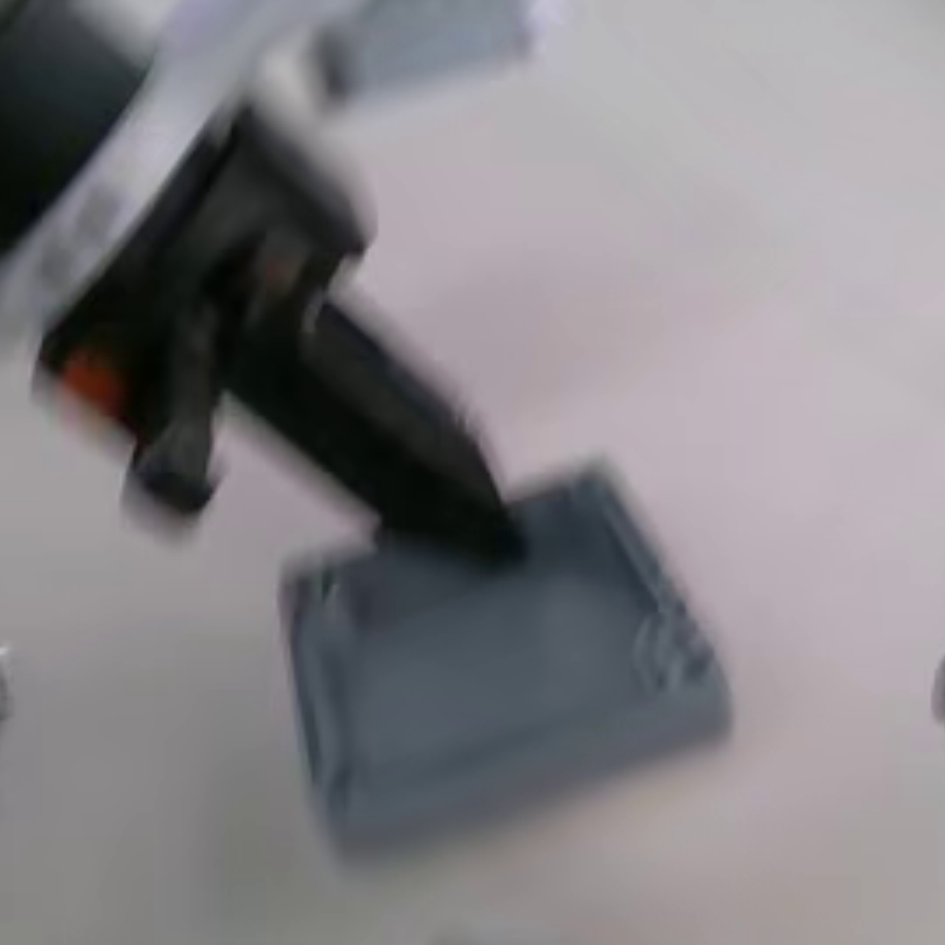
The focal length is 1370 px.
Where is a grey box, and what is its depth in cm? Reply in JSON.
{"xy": [467, 691], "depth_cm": 26.0}
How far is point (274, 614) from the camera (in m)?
0.31
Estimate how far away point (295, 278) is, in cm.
23.2
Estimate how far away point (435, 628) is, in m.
0.27
